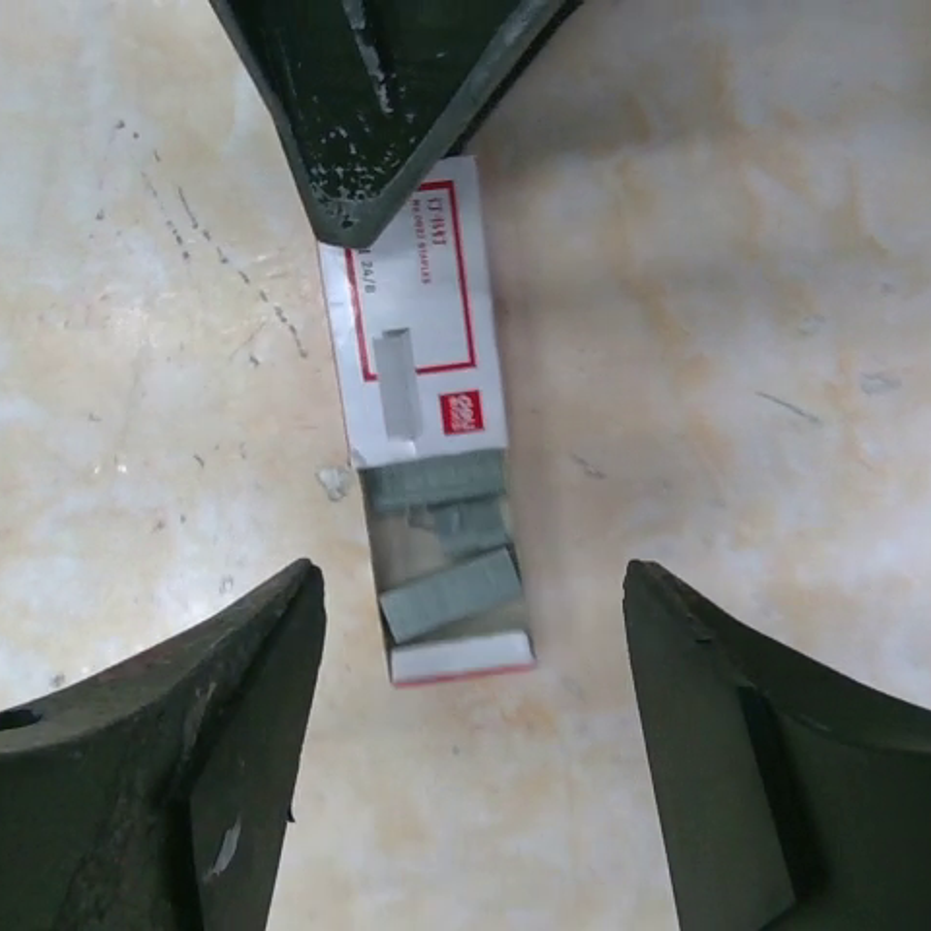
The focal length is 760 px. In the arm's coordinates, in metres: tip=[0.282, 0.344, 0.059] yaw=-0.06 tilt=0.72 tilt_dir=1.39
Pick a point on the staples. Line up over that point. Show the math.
Staples: pixel (450, 590)
Where the gripper would land: (463, 522)
Error right in the image ≈ -0.004 m
Error up in the image ≈ -0.017 m
Image right, in the arm's axes = (cos(yaw), sin(yaw)) = (cos(-0.06), sin(-0.06)) = (0.998, -0.060)
Image up, in the arm's axes = (-sin(yaw), cos(yaw)) = (0.060, 0.998)
Move = error right × image right + error up × image up = -0.004 × (0.998, -0.060) + (-0.017) × (0.060, 0.998) = (-0.005, -0.017) m
New position = tip + move = (0.282, 0.344) + (-0.005, -0.017) = (0.277, 0.327) m
Length of the move = √((-0.005)² + (-0.017)²) = 0.018 m
Lined up already (within 0.02 m)? 0.018 < 0.02, so yes
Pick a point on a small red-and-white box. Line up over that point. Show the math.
Small red-and-white box: pixel (423, 321)
Where the gripper would land: (463, 522)
Error right in the image ≈ -0.010 m
Error up in the image ≈ 0.049 m
Image right, in the arm's axes = (cos(yaw), sin(yaw)) = (cos(-0.06), sin(-0.06)) = (0.998, -0.060)
Image up, in the arm's axes = (-sin(yaw), cos(yaw)) = (0.060, 0.998)
Move = error right × image right + error up × image up = -0.010 × (0.998, -0.060) + 0.049 × (0.060, 0.998) = (-0.007, 0.050) m
New position = tip + move = (0.282, 0.344) + (-0.007, 0.050) = (0.275, 0.394) m
Length of the move = √((-0.007)² + 0.050²) = 0.050 m
Lined up already (within 0.02 m)? 0.050 ≥ 0.02, so no
